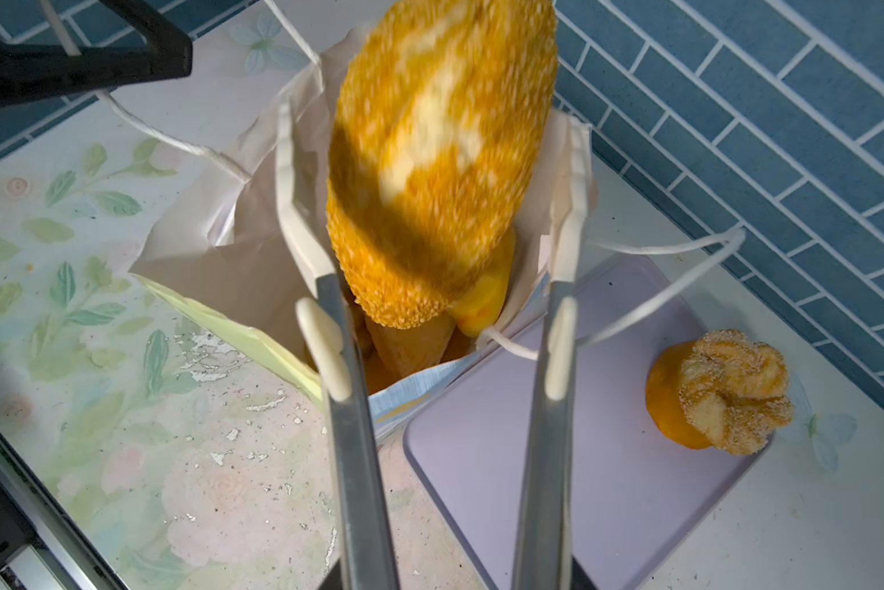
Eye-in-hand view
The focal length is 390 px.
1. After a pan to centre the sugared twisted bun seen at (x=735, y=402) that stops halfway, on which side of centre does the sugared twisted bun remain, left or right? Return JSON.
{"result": "right"}
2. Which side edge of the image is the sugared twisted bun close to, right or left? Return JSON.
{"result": "right"}
